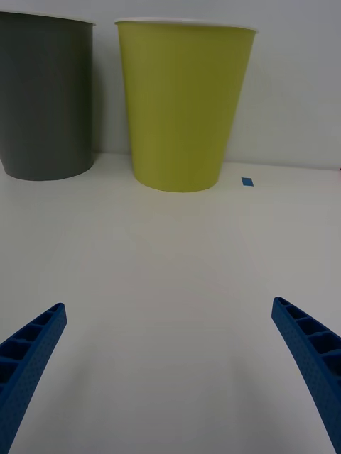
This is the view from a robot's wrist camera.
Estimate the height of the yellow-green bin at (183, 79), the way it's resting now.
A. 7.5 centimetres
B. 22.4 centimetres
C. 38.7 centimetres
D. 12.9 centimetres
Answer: B
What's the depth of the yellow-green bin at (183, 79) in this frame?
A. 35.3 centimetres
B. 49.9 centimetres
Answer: A
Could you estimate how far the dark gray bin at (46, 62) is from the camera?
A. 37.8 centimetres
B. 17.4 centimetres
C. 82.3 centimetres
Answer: A
